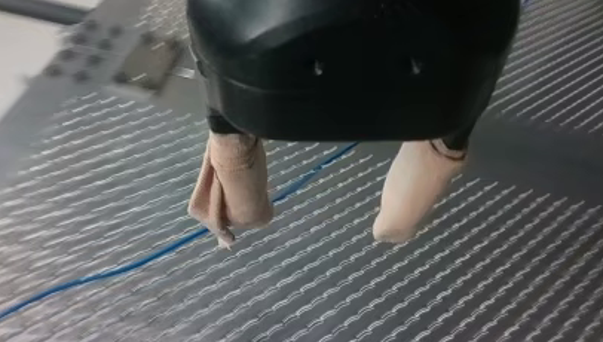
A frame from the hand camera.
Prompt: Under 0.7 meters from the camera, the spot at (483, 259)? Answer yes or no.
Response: Yes.

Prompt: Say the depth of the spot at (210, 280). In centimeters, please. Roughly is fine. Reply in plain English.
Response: In camera coordinates, the spot at (210, 280) has a depth of 37 centimeters.

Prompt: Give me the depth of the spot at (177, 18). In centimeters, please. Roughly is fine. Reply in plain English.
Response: The depth of the spot at (177, 18) is 59 centimeters.

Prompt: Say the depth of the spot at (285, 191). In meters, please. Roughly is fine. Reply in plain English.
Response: The spot at (285, 191) has a depth from the camera of 0.44 meters.

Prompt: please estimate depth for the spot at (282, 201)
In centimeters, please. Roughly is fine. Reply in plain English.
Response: The spot at (282, 201) appears at a camera distance of 43 centimeters.

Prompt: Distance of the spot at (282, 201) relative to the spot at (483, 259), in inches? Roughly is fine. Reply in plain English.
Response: In the real scene, the spot at (483, 259) and the spot at (282, 201) are separated by 8 inches, point to point.

